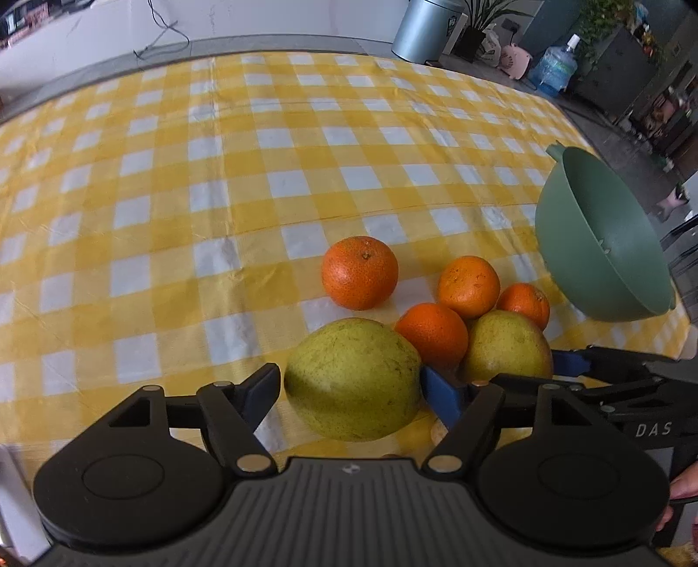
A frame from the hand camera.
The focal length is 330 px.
What is the distance between the camera and the spot at [320, 319]? Report lengths in cm. About 20.4 cm from the camera.
Which is closer to where the photo was taken from, the spot at [624, 288] or the spot at [594, 197]? The closer one is the spot at [624, 288].
how far past the spot at [110, 307] is the spot at [419, 204], depth-wise
Report lengths in cm. Roughly 9.9 cm farther from the camera.
Depth to the spot at [457, 61], please. Report lengths in cm. The spot at [457, 61] sits about 150.2 cm away.
Check: the spot at [249, 71] nearer than 65 cm to camera? Answer yes or no. yes
Give the 3D distance separating the spot at [419, 204] and the spot at [249, 71]. Report lengths in cm. 25.9 cm or so.
